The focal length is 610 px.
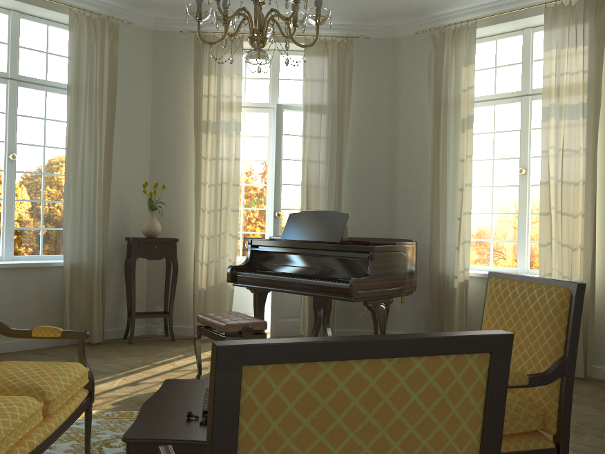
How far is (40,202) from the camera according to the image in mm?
6423

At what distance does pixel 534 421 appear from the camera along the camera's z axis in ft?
8.73

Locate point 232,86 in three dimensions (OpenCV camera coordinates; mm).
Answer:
(-791, -1589, 6884)

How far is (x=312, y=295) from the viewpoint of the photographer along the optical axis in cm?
501

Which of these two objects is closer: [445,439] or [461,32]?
[445,439]

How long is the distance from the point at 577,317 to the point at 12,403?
7.80ft

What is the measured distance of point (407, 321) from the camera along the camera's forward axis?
6928mm

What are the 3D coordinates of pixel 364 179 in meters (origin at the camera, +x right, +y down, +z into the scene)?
(0.72, -0.55, 7.09)

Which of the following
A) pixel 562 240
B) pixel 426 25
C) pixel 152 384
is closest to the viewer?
pixel 152 384

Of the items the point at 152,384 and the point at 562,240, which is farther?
the point at 562,240

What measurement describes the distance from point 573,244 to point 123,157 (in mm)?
4676

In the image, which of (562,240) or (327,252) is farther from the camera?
(562,240)

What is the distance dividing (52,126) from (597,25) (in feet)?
17.8

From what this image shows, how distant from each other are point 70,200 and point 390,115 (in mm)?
3637

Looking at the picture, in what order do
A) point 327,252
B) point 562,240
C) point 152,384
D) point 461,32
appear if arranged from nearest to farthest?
point 152,384, point 327,252, point 562,240, point 461,32

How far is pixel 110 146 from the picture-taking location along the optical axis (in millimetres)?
6455

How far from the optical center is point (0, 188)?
20.1 feet

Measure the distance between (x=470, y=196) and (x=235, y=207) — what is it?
100 inches

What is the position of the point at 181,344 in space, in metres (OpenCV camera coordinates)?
(-1.29, 1.25, 6.52)

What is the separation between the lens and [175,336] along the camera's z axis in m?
6.97

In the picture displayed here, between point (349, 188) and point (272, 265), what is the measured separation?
1851mm

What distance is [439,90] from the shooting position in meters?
6.49

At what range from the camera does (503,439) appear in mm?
2627
